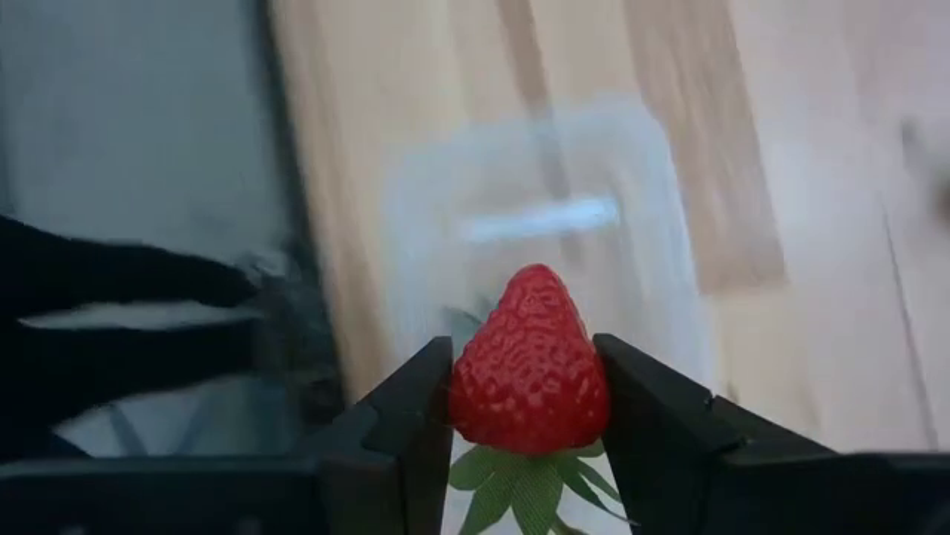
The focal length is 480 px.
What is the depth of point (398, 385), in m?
0.079
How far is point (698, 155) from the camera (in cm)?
22.6
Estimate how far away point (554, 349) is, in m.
0.085
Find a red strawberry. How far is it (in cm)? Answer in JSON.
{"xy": [529, 406], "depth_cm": 8.0}
